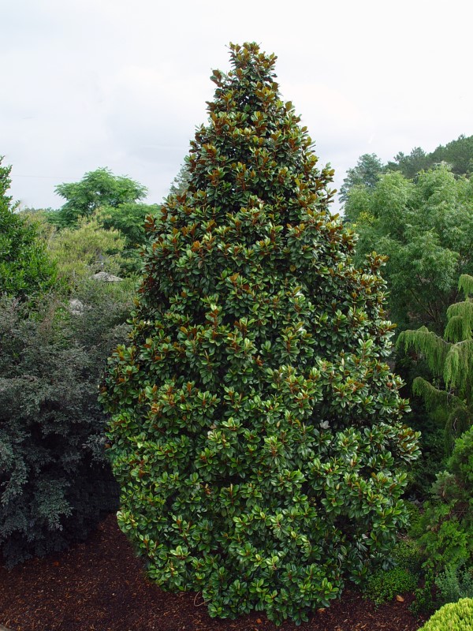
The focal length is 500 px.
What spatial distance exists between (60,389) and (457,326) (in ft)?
15.8

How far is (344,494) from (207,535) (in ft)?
3.26

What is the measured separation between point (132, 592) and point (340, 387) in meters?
2.51

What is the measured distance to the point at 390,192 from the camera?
1112 centimetres

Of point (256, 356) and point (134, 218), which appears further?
point (134, 218)

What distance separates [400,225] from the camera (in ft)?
37.3

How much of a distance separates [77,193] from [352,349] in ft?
103

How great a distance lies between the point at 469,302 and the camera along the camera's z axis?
20.3ft

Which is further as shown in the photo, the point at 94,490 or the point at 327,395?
the point at 94,490

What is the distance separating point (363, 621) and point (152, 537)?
1569 mm

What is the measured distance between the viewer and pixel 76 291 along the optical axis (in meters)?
6.27

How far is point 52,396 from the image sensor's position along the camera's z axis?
441cm

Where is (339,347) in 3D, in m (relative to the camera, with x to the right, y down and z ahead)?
(0.76, 0.24, 3.69)

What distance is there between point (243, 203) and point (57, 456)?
314 centimetres

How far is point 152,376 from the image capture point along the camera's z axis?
12.6ft

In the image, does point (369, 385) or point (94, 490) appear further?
point (94, 490)

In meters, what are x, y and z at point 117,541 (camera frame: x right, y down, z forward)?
(-1.23, 2.33, 5.17)

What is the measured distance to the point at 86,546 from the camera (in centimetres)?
507

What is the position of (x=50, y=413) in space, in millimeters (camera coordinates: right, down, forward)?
(-1678, 887, 4527)

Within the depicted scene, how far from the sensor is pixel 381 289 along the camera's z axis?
409 cm

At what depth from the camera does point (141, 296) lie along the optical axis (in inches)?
159

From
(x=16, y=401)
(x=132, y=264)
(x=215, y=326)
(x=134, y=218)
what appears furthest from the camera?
(x=134, y=218)

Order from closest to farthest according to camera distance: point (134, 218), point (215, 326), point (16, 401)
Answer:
point (215, 326) < point (16, 401) < point (134, 218)
